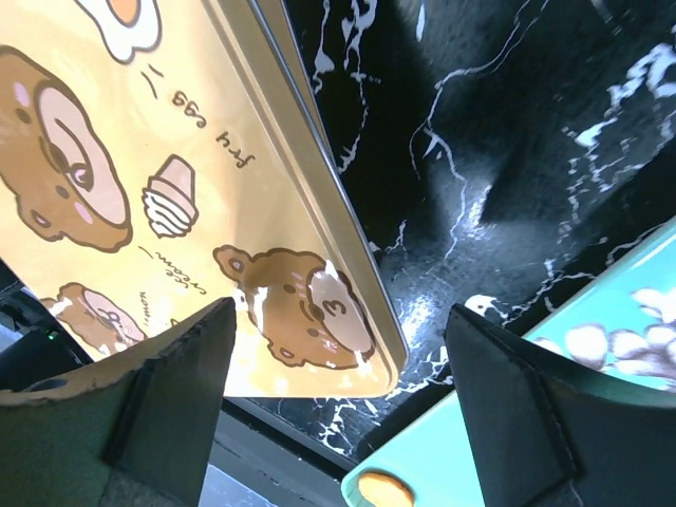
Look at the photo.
what is distance between the point at (341,333) and the point at (112,89)
Give it in cm. Number only. -> 10.6
what is distance between the point at (218,464) and the point at (111,51)
Give it in cm. Number only. -> 41.9
what is distance between the point at (380,79) and the point at (603,36)
Give it in cm. Number only. -> 7.0
Distance of the point at (112,89) from the lens (cm)? Number only. -> 12.2
How much more remote from the camera is the point at (218,464) than the point at (126,279) (cm)? Number only. -> 24.8
Which is the more distant of the point at (380,79) and the point at (603,36)? -> point at (380,79)
How far does the camera sit from the point at (111,51) (cm)? Number only. -> 11.5
How far away does the point at (341,333) sit from the point where this was shot (cm)? Number only. -> 14.6
